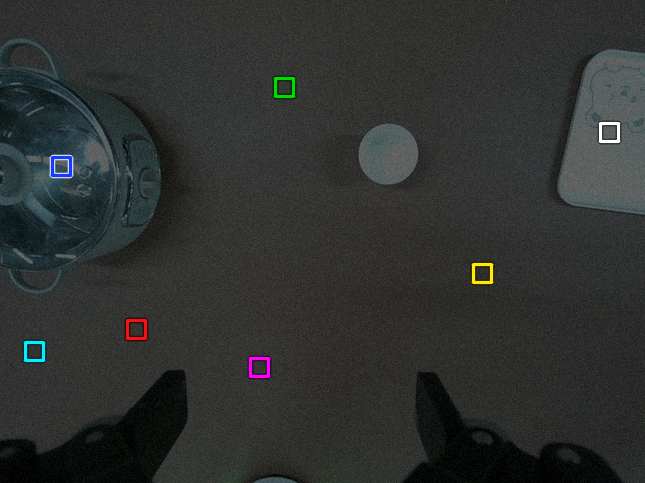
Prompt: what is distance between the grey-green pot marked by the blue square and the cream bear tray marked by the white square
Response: 31 inches

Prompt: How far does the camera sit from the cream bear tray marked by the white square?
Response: 22 inches

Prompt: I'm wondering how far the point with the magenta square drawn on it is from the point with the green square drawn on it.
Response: 18 inches

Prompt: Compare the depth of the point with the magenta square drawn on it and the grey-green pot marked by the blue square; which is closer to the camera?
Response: the grey-green pot marked by the blue square

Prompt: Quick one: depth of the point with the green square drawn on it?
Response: 22 inches

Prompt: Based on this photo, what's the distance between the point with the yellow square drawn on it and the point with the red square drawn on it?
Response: 22 inches

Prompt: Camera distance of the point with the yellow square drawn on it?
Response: 24 inches

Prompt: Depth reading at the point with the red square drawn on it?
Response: 25 inches

